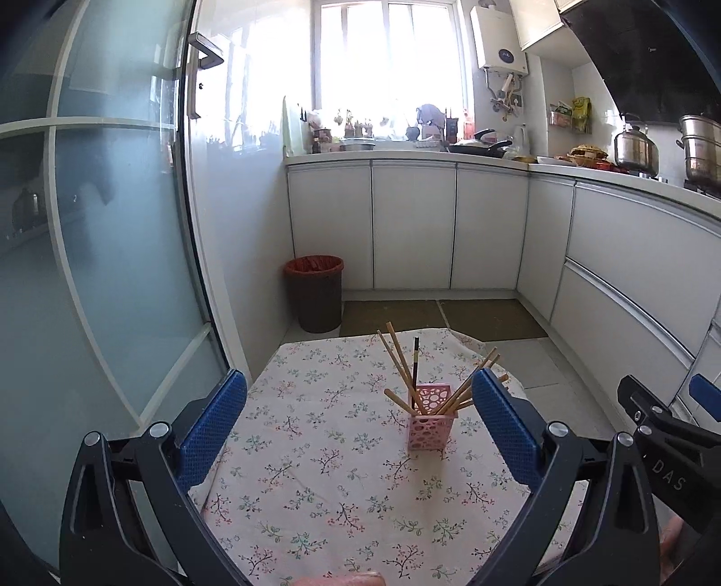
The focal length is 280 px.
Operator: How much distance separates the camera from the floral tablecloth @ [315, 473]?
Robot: 38.8 centimeters.
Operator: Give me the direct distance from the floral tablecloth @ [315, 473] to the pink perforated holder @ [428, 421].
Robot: 20.6 centimeters.
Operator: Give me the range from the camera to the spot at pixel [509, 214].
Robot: 122.3 centimeters.
